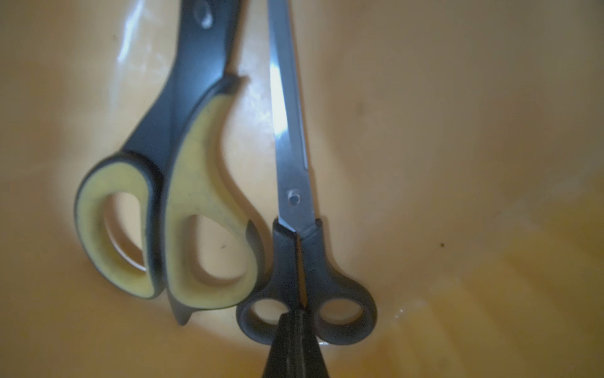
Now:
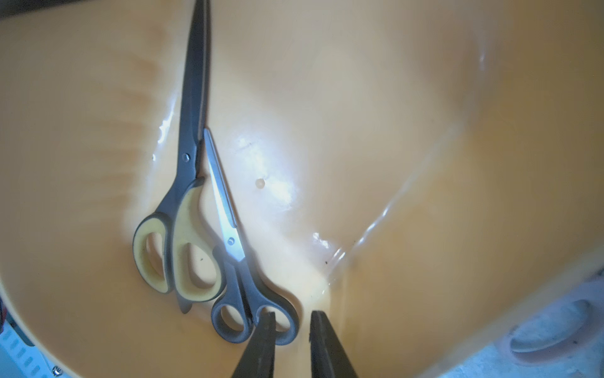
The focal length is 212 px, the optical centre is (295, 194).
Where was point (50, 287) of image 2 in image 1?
out of view
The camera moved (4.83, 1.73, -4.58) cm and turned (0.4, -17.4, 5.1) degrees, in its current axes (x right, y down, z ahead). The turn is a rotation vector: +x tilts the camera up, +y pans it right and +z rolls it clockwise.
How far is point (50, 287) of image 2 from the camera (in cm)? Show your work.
Match in image 1: out of view, so can't triangulate
Estimated depth ≈ 11.6 cm
